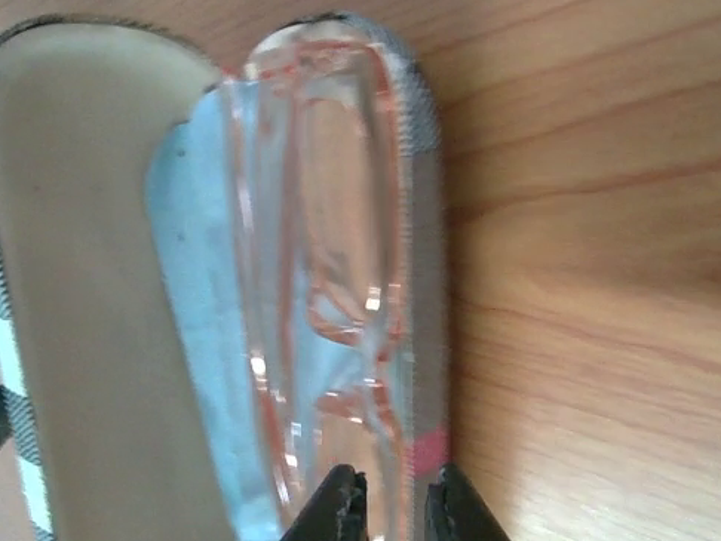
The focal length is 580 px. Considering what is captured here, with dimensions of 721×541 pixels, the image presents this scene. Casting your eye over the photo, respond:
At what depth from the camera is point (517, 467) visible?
0.132 meters

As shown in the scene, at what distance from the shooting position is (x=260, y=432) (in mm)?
152

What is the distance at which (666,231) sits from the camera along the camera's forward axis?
9.9cm

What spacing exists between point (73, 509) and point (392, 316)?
0.084 metres

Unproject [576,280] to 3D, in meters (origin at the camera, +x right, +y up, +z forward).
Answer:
(0.043, -0.002, 0.113)

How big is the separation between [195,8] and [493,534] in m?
0.173

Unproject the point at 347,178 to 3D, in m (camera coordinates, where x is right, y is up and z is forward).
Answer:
(-0.003, 0.019, 0.122)

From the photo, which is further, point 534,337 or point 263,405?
point 263,405

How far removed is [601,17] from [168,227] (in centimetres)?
10.5

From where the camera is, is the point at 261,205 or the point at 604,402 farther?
the point at 261,205

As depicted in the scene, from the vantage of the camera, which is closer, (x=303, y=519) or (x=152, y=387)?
(x=303, y=519)

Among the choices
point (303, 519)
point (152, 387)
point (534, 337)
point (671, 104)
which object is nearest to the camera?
point (303, 519)

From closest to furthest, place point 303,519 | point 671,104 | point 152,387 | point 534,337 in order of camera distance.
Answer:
point 303,519 < point 671,104 < point 534,337 < point 152,387

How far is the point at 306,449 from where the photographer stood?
146mm

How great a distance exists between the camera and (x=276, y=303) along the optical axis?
14.1 cm

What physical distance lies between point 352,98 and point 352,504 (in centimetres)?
7.5

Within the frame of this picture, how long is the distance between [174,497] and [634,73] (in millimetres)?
146

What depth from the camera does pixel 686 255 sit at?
0.097m

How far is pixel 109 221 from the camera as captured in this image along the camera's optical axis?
136 millimetres

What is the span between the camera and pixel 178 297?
0.150 meters

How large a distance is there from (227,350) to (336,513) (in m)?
0.084

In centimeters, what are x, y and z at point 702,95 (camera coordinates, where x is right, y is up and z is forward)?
(5.5, 2.8, 9.1)

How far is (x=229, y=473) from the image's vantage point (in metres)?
0.161
